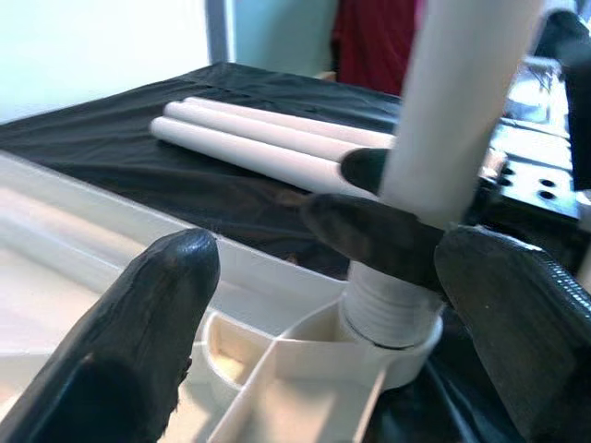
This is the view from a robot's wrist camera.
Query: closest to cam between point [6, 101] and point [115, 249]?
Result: point [115, 249]
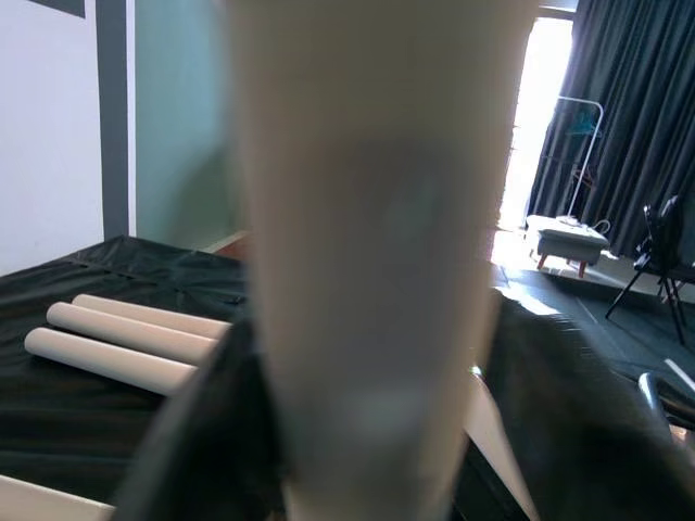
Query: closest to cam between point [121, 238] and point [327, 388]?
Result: point [327, 388]
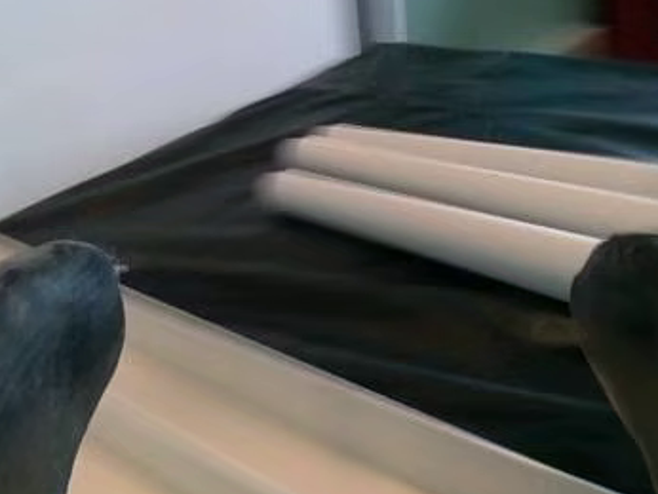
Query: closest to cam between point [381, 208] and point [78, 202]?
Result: point [381, 208]
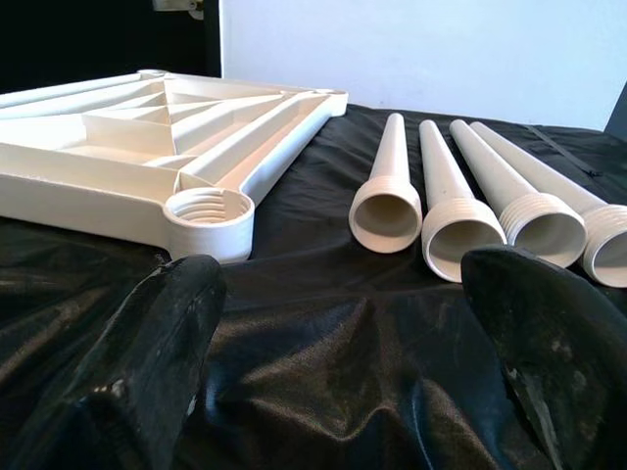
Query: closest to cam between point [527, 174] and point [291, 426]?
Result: point [291, 426]
